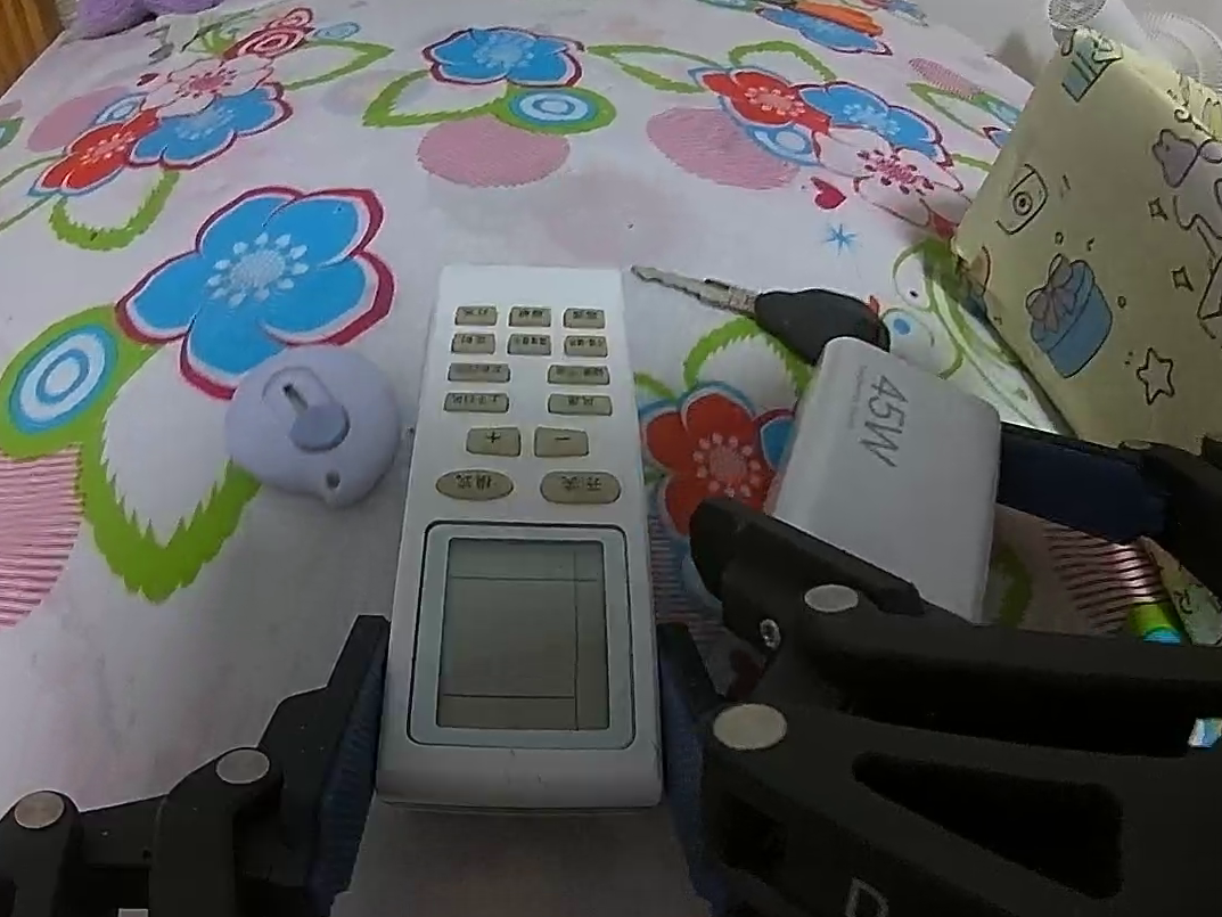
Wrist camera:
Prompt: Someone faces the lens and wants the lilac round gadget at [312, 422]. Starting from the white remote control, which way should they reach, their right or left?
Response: right

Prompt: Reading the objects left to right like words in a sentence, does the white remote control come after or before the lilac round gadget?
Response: after

